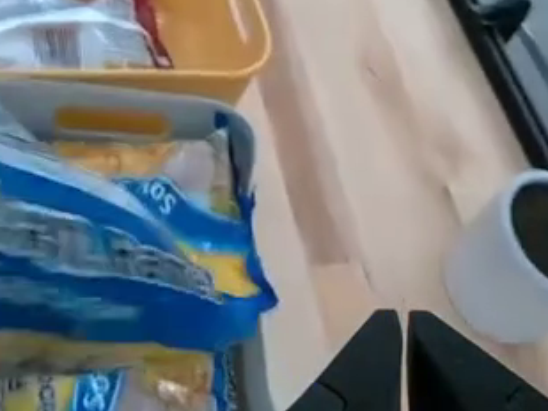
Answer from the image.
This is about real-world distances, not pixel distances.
Euclidean the point at 476,257–the point at 242,362: 17.1 centimetres
closest to lens, the point at 242,362 or the point at 279,245: The point at 242,362
estimated 3D distance, the point at 398,254 to the point at 330,62: 18.8 centimetres
range to the point at 476,257: 36.2 centimetres
